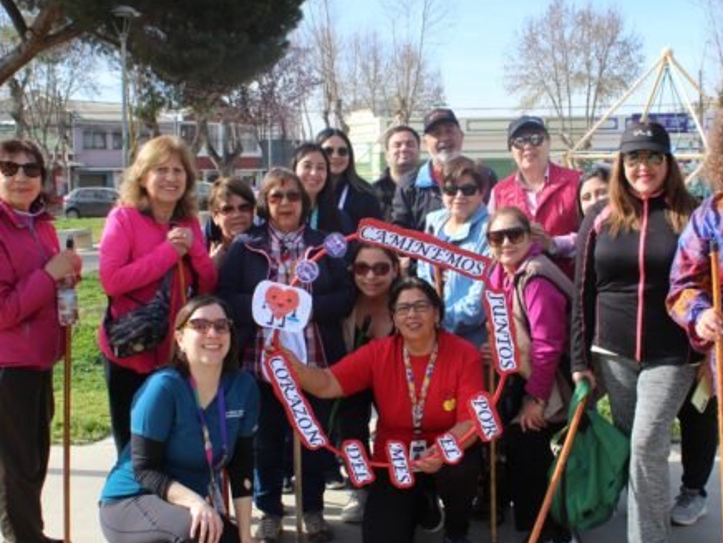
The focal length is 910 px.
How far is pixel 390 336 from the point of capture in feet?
13.7

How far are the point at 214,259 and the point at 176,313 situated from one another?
591mm

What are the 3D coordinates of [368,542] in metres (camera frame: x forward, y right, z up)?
(3.97, 0.03, -1.18)

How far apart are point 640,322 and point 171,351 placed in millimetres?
2002

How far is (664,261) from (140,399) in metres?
2.13

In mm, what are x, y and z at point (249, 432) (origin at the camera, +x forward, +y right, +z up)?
(3811, -466, -672)

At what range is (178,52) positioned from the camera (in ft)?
69.0

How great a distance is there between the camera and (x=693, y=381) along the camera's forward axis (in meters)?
3.61

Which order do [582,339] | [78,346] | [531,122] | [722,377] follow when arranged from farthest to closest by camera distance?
[78,346] → [531,122] → [582,339] → [722,377]

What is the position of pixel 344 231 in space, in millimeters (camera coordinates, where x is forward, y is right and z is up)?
(5237, -99, 228)

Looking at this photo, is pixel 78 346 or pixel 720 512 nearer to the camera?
pixel 720 512

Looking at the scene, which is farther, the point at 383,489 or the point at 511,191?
the point at 511,191

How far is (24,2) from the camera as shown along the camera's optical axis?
20.6m

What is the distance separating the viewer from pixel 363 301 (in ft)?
14.7

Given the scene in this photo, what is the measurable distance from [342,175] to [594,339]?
2368 mm

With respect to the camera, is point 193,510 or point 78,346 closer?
point 193,510

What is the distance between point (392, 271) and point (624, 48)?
44756 millimetres

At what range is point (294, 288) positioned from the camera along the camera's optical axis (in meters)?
3.95

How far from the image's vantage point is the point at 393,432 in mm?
4120

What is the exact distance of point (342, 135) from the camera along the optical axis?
18.7ft

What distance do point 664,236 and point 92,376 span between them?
5.66 m

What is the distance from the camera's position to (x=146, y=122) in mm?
29418

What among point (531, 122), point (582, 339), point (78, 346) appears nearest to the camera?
point (582, 339)
